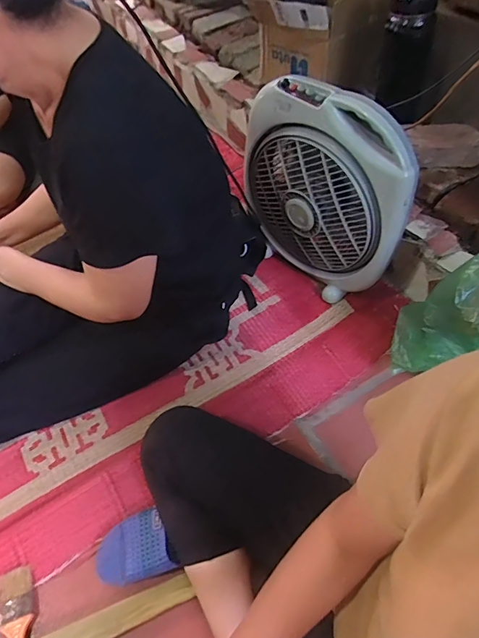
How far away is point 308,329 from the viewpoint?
89.9 cm

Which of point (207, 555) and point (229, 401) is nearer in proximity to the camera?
point (207, 555)

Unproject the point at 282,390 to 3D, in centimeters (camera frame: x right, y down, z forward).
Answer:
(8.1, 13.5, 81.1)

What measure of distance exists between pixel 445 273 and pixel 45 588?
2.824ft

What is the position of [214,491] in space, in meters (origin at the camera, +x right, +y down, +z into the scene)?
(-0.034, 0.233, 0.583)

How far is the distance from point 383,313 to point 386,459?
0.65 meters

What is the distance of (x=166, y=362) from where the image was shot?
801 mm

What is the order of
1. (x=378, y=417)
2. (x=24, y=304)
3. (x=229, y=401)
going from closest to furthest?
(x=378, y=417)
(x=24, y=304)
(x=229, y=401)

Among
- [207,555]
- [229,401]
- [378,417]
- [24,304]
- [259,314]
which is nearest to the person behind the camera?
[378,417]

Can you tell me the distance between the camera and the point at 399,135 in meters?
0.66

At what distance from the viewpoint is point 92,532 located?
66.8 cm

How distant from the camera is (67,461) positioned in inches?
28.89

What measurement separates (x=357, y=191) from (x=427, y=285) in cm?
29.5

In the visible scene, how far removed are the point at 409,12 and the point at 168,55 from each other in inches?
32.19

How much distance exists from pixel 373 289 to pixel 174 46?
1.07 meters

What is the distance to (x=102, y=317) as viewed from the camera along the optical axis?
2.169 feet

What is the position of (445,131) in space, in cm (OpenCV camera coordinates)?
(45.8, -41.8, 96.2)

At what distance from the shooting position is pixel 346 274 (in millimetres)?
881

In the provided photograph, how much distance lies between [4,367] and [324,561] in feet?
1.83

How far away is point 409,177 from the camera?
676mm

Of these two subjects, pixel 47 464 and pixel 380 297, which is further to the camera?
pixel 380 297

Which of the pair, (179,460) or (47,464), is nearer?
(179,460)

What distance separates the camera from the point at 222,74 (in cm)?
130.0
